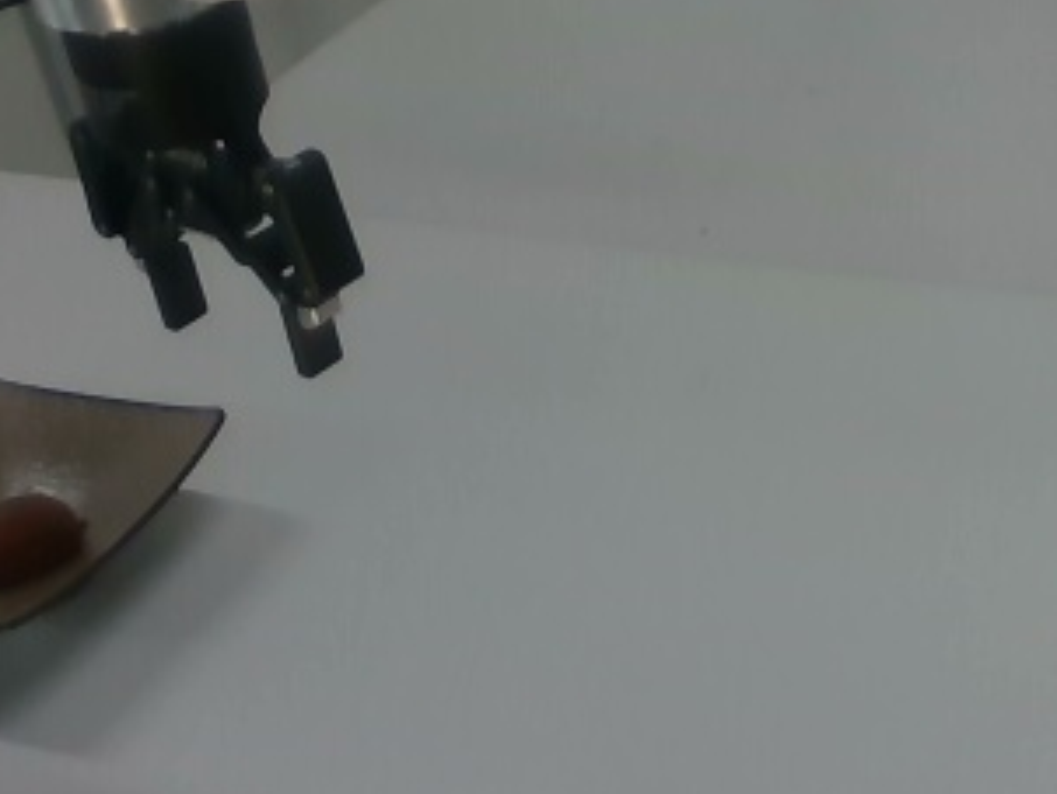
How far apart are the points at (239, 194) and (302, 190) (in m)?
0.032
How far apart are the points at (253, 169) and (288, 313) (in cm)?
6.5
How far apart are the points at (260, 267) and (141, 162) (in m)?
0.074
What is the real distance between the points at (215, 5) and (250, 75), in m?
0.031
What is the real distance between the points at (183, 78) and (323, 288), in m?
0.101
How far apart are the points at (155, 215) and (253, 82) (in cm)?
8.6
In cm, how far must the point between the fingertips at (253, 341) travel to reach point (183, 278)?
4.8
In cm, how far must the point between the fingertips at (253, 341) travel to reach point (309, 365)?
5.0
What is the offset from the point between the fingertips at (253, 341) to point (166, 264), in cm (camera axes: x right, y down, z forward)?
-4.1, -3.5, 0.8
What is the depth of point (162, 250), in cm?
95.5
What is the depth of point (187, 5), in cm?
82.7
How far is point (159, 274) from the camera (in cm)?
95.5
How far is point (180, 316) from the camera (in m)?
0.970
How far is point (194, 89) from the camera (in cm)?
84.8
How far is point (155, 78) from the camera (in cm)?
84.2
